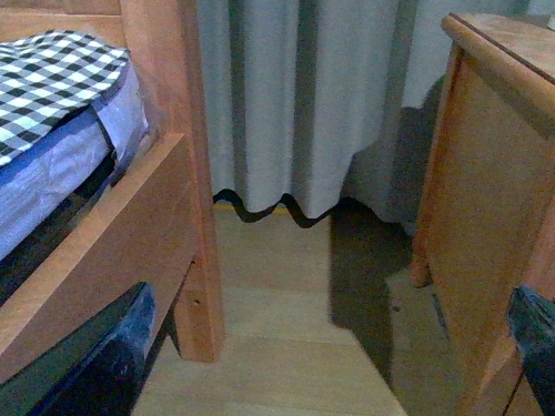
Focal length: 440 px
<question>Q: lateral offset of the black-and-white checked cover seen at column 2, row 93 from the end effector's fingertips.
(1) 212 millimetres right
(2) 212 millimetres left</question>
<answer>(2) 212 millimetres left</answer>
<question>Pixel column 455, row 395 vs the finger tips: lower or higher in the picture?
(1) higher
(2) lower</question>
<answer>(2) lower</answer>
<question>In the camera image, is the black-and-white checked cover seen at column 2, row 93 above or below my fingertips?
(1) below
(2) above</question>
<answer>(2) above</answer>
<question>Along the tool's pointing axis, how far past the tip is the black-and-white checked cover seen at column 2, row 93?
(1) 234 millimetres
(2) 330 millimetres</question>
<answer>(1) 234 millimetres</answer>
